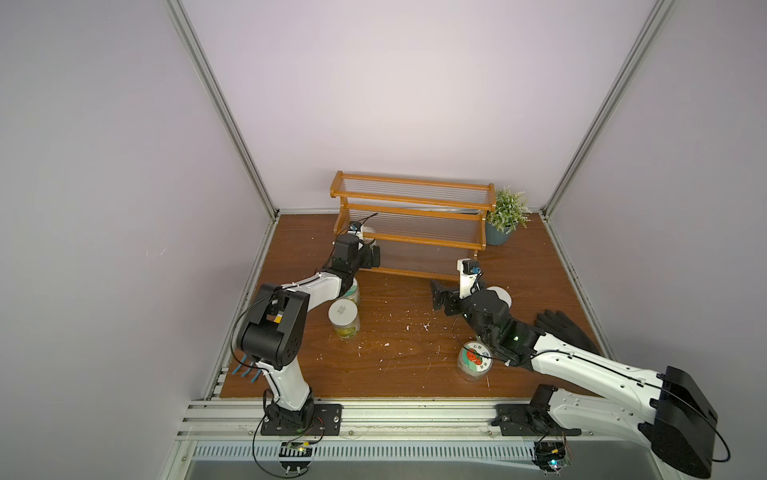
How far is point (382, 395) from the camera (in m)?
0.79
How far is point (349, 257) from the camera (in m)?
0.77
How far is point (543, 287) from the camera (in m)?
1.01
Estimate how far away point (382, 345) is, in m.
0.88
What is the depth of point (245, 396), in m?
0.80
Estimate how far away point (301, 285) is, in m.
0.58
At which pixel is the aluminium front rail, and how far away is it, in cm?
(402, 423), 75.4 cm
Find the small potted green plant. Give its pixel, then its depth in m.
(511, 213), 0.981 m
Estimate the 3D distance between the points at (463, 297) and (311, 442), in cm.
52.2
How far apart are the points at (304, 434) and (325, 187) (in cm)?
66.0
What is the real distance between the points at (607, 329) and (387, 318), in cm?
72.3
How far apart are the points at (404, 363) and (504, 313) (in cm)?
39.5
